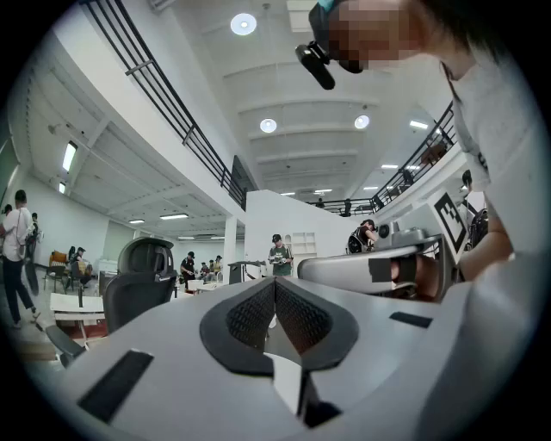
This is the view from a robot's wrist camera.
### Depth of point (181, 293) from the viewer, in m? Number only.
1.544

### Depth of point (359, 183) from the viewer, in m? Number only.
4.965

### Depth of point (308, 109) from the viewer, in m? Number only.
3.072

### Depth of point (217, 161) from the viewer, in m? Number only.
3.050

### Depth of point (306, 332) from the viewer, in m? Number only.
0.067

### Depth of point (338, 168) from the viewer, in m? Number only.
4.908

